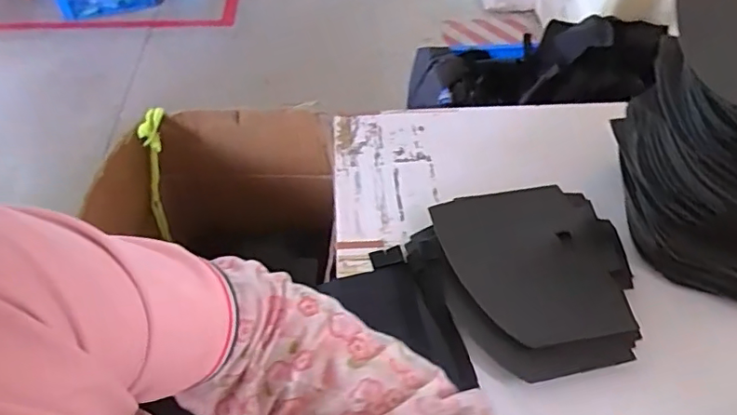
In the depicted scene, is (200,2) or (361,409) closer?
(361,409)

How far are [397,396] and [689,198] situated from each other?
44.4 cm

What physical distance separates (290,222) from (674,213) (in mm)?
855

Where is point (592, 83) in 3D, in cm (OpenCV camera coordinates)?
(47.0, -26.1, 114.6)

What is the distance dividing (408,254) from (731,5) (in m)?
0.445

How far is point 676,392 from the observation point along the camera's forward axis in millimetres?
574

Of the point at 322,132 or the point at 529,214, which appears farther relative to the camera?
the point at 322,132

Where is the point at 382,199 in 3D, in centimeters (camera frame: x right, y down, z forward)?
(2.0, -1.1, 76.7)

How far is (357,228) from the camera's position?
2.411 feet

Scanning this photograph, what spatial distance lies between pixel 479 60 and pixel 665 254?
682 mm

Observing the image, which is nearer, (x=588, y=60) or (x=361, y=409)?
(x=361, y=409)

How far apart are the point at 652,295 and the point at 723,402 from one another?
0.132 metres

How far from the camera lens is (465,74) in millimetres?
1168

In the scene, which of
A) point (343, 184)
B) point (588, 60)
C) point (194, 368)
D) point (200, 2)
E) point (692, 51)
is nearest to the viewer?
point (194, 368)

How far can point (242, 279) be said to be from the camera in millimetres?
387

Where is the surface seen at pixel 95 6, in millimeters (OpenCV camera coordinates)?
(-1105, -811, 2208)

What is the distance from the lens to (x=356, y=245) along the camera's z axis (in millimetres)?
716

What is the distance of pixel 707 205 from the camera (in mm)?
612

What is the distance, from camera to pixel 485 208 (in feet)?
2.335

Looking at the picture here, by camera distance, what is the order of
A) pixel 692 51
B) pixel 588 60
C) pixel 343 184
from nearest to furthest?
1. pixel 692 51
2. pixel 343 184
3. pixel 588 60

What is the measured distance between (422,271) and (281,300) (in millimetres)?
302

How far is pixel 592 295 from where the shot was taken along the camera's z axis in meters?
0.628

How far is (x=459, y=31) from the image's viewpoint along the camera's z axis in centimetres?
225.5
